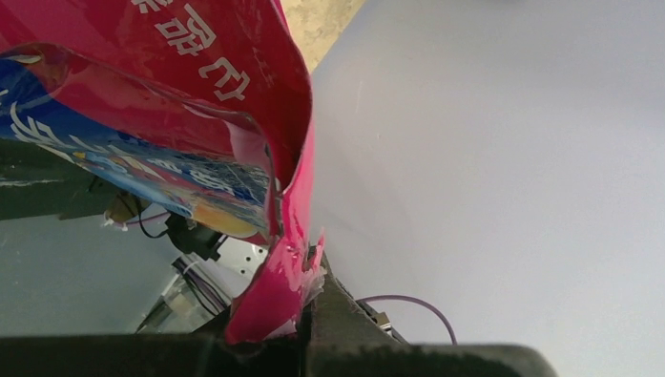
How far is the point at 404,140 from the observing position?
75.6 cm

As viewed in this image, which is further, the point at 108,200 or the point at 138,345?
the point at 108,200

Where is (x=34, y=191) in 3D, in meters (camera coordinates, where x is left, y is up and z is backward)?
(0.307, -0.003, -0.414)

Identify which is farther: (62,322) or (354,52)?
(354,52)

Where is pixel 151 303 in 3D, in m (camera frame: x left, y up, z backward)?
(0.409, -0.258, -0.915)

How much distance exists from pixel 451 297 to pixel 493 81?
0.39m

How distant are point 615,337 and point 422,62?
1.845ft

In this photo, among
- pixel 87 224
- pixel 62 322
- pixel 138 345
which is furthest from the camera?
pixel 62 322

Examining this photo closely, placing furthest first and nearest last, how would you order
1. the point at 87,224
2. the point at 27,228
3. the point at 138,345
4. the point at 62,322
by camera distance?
the point at 62,322, the point at 87,224, the point at 27,228, the point at 138,345

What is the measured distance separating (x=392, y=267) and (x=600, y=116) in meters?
0.43

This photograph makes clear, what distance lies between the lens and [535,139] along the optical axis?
2.278 feet

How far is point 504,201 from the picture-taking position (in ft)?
2.33

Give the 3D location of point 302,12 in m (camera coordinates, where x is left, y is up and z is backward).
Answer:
(0.044, 0.259, -0.601)

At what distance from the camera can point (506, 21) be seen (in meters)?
0.70

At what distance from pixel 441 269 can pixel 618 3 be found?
0.52m

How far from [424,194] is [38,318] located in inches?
25.21

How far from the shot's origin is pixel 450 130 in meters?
0.73

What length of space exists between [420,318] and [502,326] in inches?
5.56

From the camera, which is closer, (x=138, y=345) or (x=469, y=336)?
(x=138, y=345)

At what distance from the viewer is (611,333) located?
671 millimetres

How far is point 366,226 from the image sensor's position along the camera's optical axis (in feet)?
2.56

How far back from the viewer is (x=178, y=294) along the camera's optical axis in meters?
0.94

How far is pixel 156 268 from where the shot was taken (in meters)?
0.81
